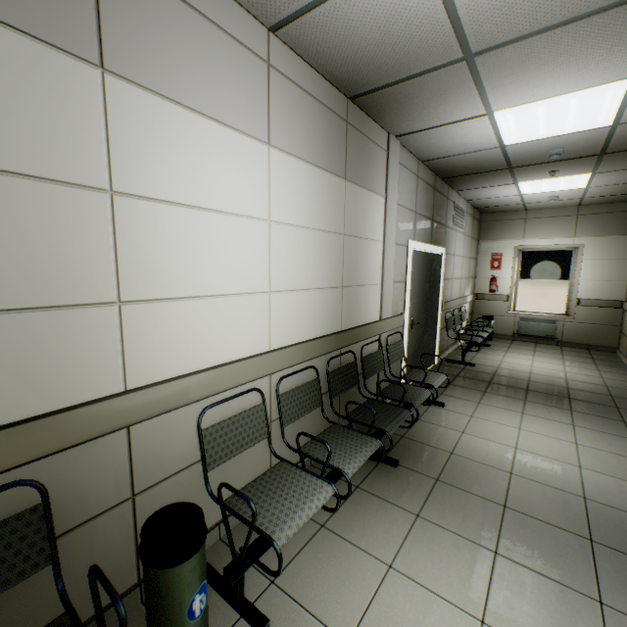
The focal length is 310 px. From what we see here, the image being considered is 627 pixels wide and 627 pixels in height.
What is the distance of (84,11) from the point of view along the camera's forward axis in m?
1.27

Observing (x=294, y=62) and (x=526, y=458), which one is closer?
(x=294, y=62)

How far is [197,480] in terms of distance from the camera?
1.92 metres

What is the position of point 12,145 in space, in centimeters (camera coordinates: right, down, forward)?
(-109, -61, 114)

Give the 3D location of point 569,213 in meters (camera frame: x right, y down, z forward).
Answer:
(5.98, -2.34, 7.32)

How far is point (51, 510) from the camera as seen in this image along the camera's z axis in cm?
127

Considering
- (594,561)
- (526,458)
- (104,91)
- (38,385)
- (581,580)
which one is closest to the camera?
(38,385)

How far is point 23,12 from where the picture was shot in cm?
113

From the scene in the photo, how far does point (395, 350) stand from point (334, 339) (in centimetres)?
147

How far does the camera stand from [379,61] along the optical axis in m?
2.29

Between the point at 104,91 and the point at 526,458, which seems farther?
the point at 526,458

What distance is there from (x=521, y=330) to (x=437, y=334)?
3.64 m

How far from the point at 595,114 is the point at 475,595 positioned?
4.12 m

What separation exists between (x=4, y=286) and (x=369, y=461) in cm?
286

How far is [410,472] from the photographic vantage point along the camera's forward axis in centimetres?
279

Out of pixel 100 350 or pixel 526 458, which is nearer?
pixel 100 350

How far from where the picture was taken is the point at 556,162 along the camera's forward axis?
14.2ft

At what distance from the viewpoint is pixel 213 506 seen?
2037 mm

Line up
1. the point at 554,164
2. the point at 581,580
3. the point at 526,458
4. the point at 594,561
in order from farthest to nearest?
the point at 554,164 > the point at 526,458 > the point at 594,561 > the point at 581,580

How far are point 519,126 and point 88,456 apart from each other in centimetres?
453

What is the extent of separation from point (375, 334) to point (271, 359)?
5.67 ft

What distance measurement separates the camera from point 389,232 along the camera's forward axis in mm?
3740

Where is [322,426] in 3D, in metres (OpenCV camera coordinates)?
(0.09, 1.09, 3.02)
